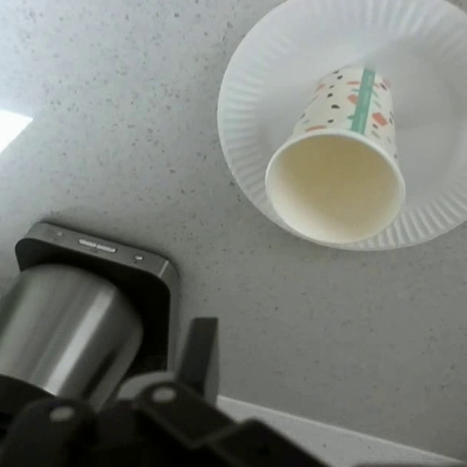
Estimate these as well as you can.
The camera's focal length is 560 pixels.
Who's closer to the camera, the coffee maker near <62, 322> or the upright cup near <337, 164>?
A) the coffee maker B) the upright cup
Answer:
B)
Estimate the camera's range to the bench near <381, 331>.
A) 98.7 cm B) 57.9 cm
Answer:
B)
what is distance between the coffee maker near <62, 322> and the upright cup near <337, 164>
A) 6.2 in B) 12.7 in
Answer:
B)
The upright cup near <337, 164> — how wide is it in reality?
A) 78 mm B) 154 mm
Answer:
A)
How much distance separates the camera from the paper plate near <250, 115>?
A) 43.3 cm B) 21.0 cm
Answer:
A)
